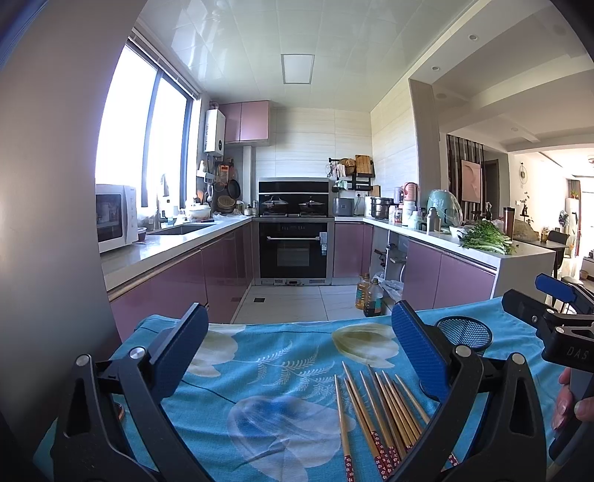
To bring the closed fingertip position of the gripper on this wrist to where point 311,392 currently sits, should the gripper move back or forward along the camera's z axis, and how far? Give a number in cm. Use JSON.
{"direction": "forward", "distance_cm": 13.3}

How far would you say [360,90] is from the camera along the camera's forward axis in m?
2.191

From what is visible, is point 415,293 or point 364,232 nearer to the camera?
point 415,293

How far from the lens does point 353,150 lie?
9.600 feet

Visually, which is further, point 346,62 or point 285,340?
point 346,62

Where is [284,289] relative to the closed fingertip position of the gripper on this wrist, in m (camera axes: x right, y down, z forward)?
(-0.168, 0.520, 2.400)

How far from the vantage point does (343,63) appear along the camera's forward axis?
1.650m

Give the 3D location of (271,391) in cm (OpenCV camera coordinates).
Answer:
(-3.8, 20.9, 26.2)

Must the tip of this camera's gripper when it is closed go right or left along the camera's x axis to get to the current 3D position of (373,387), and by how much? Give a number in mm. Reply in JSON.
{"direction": "right", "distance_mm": 106}

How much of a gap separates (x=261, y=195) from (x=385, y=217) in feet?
5.004

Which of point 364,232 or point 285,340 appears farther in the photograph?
point 364,232

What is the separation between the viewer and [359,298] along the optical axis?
6.610ft

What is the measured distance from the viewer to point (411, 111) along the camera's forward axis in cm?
170.6

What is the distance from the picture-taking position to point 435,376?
63 millimetres

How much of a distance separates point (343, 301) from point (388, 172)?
1.554m

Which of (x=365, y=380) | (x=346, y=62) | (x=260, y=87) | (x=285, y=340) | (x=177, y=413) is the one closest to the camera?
(x=177, y=413)

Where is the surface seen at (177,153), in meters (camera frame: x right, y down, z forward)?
(-1.276, -0.902, 2.022)

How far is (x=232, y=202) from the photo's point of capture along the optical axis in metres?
2.799

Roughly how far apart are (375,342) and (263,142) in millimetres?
2823

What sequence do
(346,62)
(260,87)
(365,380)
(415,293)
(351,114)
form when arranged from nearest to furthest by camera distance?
(365,380), (415,293), (346,62), (260,87), (351,114)

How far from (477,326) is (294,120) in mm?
3167

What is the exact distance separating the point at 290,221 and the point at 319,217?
1.041 ft

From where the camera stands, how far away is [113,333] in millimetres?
333

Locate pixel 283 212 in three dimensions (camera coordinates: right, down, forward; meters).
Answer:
(-0.188, -0.315, 2.656)

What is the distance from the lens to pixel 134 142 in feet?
4.127

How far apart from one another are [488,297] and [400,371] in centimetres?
69.1

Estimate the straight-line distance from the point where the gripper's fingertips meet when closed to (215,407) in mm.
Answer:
230
